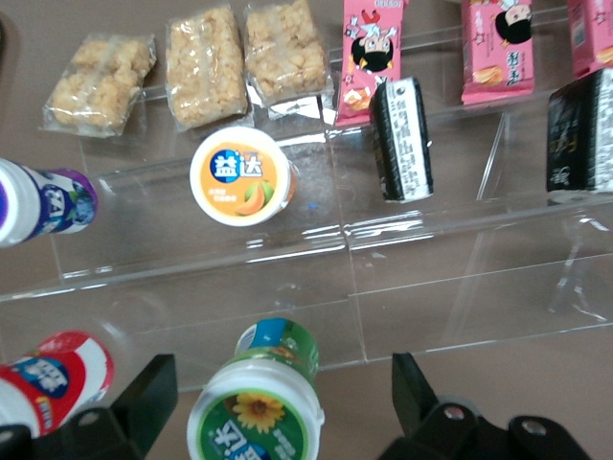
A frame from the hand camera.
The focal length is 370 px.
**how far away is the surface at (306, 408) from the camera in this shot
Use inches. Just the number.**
5.9

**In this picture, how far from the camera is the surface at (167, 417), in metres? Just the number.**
0.130

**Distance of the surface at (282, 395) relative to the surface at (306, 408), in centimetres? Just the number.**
1.1

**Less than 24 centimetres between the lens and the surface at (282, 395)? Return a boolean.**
True

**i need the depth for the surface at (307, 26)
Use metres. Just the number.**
0.329

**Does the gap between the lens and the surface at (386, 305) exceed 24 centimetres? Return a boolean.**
True

